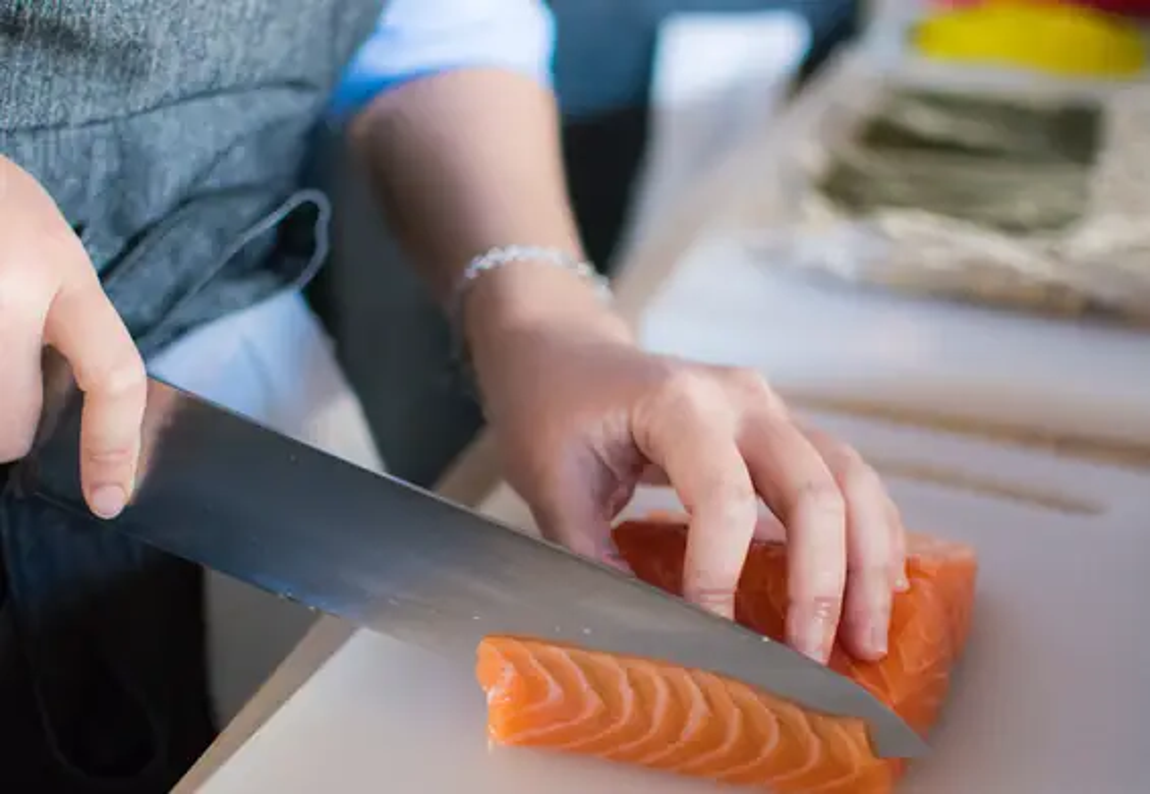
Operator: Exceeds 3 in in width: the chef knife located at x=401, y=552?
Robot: no
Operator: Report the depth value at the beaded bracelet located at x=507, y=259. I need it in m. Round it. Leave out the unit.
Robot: 0.68
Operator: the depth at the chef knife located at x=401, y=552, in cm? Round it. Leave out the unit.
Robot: 59
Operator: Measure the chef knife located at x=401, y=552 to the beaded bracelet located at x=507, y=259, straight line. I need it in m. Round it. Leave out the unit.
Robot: 0.13
